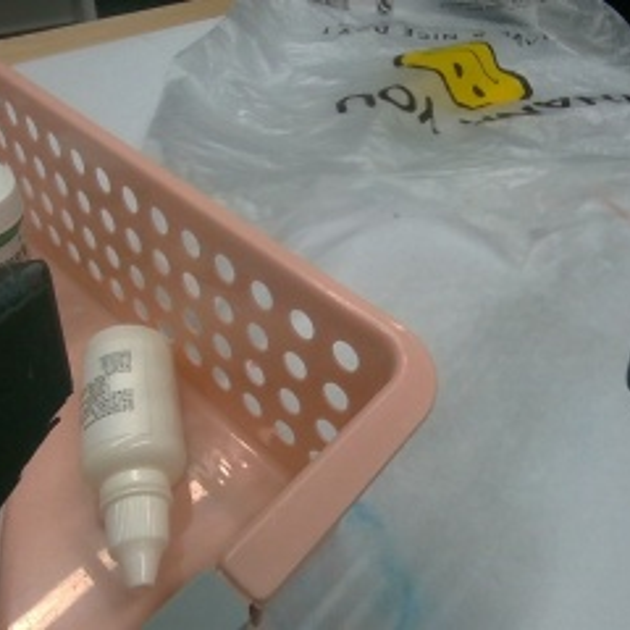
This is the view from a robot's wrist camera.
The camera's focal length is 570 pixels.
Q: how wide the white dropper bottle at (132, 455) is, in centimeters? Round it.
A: 3cm
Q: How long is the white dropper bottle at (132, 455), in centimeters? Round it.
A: 8cm
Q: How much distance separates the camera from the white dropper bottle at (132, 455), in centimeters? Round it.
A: 16cm
